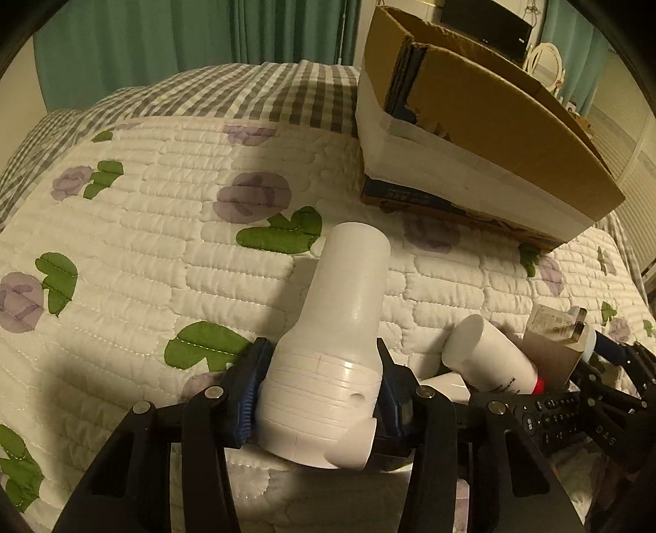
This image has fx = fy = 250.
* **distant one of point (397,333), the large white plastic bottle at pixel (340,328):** point (397,333)
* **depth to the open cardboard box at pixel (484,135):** 0.08m
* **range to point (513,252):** 0.17m
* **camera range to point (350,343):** 0.08m
